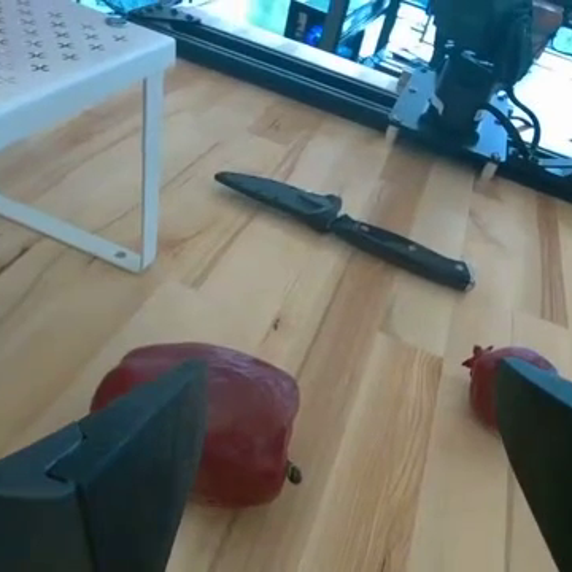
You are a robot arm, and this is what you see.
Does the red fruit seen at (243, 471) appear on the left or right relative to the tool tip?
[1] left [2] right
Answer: [1]
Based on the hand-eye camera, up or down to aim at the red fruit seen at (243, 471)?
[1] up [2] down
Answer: [2]
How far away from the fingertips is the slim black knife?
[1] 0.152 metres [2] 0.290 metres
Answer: [2]
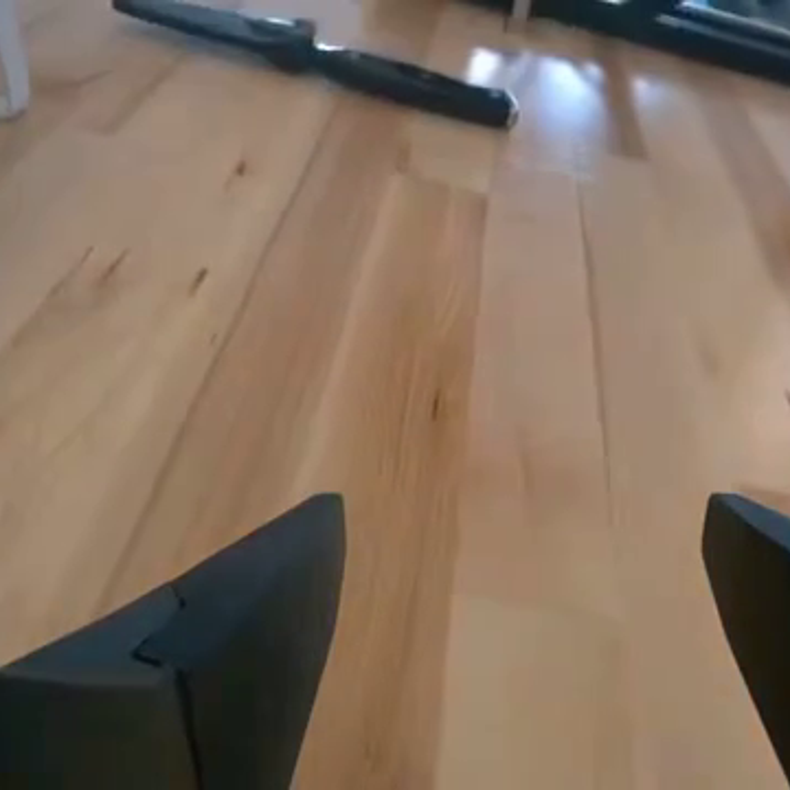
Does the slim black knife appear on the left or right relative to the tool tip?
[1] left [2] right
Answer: [1]
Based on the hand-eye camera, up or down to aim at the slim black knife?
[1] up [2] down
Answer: [1]
